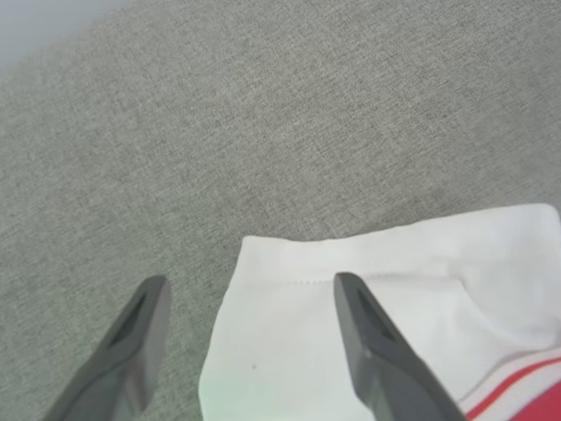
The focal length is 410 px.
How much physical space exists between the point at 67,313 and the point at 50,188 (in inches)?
2.23

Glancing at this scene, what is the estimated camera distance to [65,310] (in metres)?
0.17

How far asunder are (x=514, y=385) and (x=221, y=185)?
13.5 centimetres

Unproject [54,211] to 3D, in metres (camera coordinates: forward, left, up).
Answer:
(0.176, 0.102, 0.000)

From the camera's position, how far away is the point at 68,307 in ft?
0.56

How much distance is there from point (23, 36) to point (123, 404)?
29.2 centimetres

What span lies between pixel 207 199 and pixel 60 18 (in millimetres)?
202

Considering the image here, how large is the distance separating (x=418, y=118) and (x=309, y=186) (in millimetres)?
54

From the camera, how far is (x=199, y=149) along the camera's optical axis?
0.17 m

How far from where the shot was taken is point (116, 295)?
16.8 cm

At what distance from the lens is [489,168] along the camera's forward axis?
16.7 cm

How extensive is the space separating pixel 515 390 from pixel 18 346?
20.0cm

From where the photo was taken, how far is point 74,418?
65 millimetres

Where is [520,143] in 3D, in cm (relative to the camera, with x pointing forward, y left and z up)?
(16.9, -9.6, 2.7)

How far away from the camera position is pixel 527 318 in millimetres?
151

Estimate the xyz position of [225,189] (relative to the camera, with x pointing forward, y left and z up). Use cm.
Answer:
(17.1, 2.4, 0.9)

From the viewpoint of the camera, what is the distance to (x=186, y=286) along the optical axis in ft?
0.55

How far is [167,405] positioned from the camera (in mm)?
158
